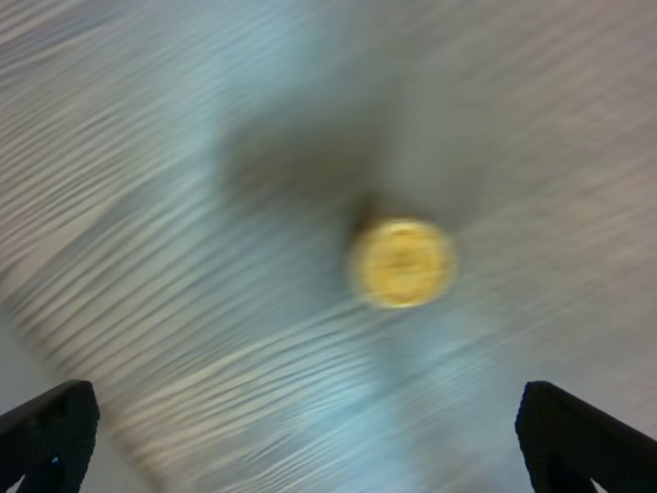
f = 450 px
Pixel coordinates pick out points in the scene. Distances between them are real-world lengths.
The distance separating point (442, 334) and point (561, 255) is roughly 8.8 cm.
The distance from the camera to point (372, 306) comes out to 28.3 cm.
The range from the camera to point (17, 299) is 26.4 cm.
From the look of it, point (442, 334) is 29.2 cm from the camera.
